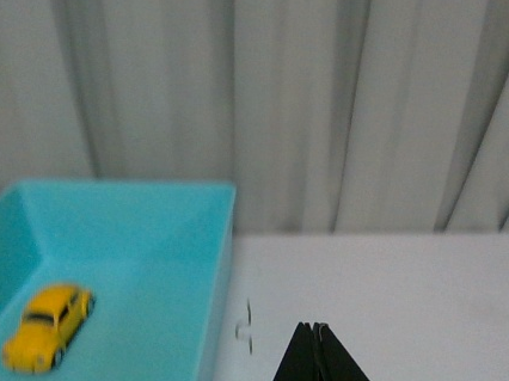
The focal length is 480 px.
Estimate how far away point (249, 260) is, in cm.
57.3
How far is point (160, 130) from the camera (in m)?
0.529
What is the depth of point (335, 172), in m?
0.579
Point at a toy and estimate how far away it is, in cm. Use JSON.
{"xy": [57, 311], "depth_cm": 42.4}
